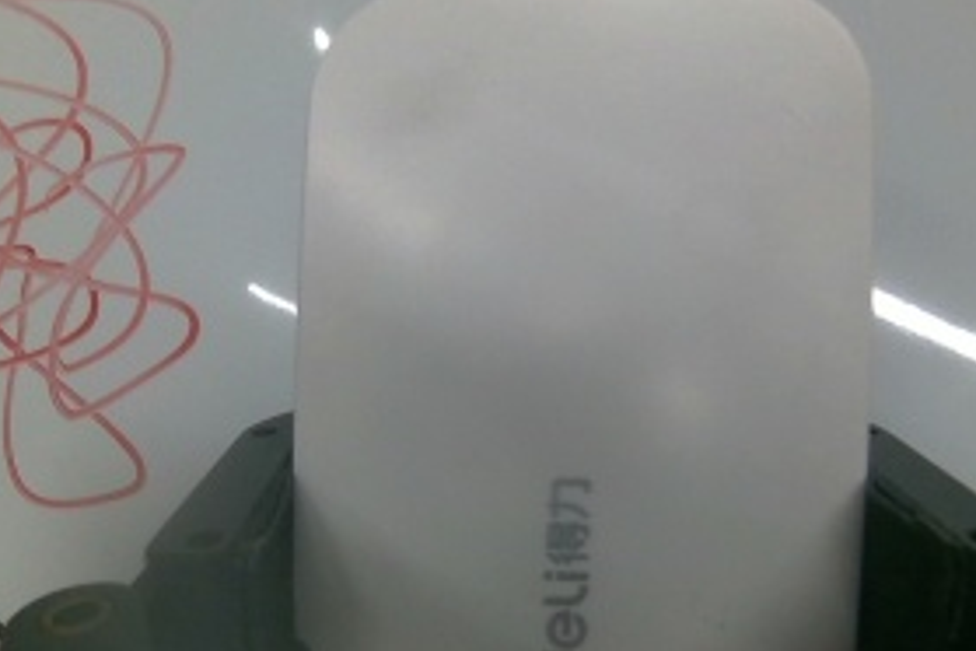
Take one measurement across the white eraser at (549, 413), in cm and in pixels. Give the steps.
True size ≈ 5.9 cm
Opposite edges: (295, 413), (865, 413)
Size in the image = 865 - 295 = 570 px
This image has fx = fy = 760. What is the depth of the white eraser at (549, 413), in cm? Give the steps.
Depth = focal length × true size / size in the image = 760 × 5.9 / 570 = 7.9 cm
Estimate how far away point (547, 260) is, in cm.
7.7
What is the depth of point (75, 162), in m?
0.16
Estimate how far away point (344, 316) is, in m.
0.08
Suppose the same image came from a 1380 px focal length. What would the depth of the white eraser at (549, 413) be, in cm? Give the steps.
Depth = focal length × true size / size in the image = 1380 × 5.9 / 570 = 14.3 cm
